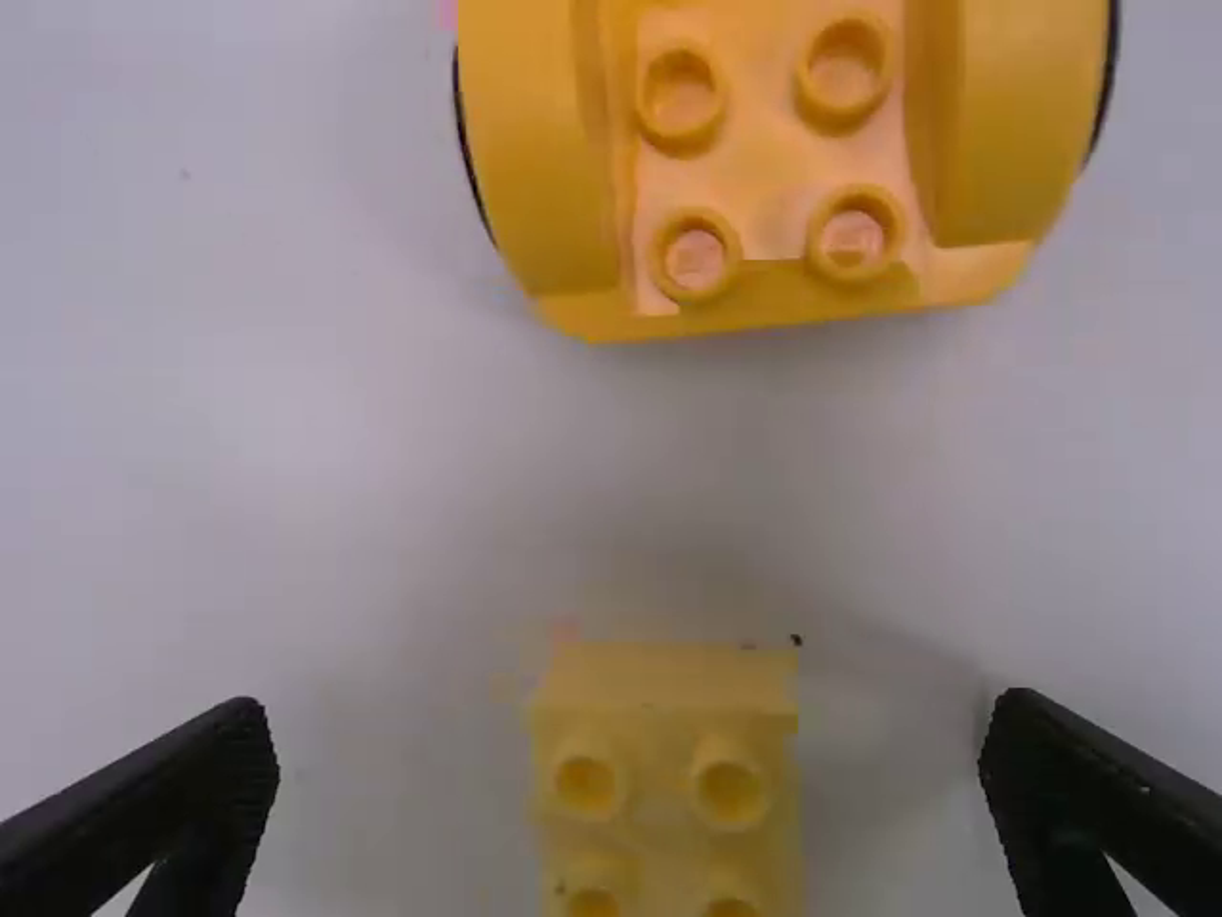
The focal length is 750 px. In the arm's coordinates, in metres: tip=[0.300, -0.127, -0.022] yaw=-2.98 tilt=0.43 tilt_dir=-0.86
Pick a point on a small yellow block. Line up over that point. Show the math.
Small yellow block: pixel (659, 755)
Going straight down, the gripper lands at: (631, 736)
Error right in the picture ~ 0.005 m
Error up in the picture ~ 0.002 m
Picture right, in the arm's axes = (cos(yaw), sin(yaw)) = (cos(-2.98), sin(-2.98)) = (-0.987, -0.161)
Picture up, in the arm's axes = (-sin(yaw), cos(yaw)) = (0.161, -0.987)
Move = error right * picture right + error up * picture up = 0.005 * (-0.987, -0.161) + 0.002 * (0.161, -0.987) = (-0.005, -0.003) m
Goal = tip + move = (0.300, -0.127) + (-0.005, -0.003) = (0.295, -0.130) m
Length of the move = sqrt((-0.005)**2 + (-0.003)**2) = 0.006 m
Lined up before the move (within 0.02 m)? 0.006 < 0.02, so yes
